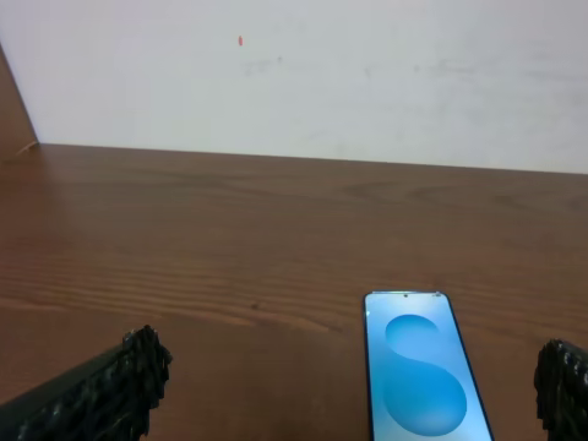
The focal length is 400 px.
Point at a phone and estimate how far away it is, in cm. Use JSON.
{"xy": [425, 398], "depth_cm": 26.2}
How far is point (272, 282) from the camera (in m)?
0.369
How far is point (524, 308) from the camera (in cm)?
35.1
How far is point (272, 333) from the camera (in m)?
0.317
